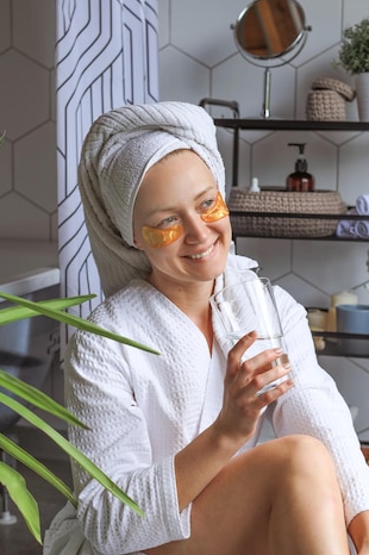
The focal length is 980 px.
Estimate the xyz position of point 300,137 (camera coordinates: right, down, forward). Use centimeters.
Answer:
(35, -43, 299)

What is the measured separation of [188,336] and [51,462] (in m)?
1.66

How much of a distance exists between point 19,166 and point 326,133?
3.41ft

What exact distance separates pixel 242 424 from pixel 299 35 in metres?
1.61

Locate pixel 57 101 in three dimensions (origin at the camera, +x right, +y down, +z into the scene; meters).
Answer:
(-0.32, -0.44, 2.45)

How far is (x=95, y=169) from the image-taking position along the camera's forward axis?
1.60 m

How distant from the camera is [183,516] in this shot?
1.40m

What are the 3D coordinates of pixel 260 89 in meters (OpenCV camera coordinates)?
(0.23, -0.58, 3.02)

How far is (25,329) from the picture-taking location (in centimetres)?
249

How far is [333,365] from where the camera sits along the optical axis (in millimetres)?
3065

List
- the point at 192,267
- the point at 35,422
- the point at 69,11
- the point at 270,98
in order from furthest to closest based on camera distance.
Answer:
the point at 270,98 → the point at 69,11 → the point at 192,267 → the point at 35,422

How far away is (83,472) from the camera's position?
4.86 feet

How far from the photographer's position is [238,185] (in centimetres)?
304

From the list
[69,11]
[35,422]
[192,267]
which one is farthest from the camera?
[69,11]

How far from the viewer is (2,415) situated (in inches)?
99.2

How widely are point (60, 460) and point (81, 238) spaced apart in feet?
3.04

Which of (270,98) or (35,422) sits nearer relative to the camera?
(35,422)

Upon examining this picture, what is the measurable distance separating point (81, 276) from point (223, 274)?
95 centimetres

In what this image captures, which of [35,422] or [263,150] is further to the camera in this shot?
[263,150]

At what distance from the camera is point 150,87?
9.26ft

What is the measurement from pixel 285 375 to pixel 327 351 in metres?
1.37

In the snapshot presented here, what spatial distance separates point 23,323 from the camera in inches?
97.6

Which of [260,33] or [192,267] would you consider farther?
[260,33]
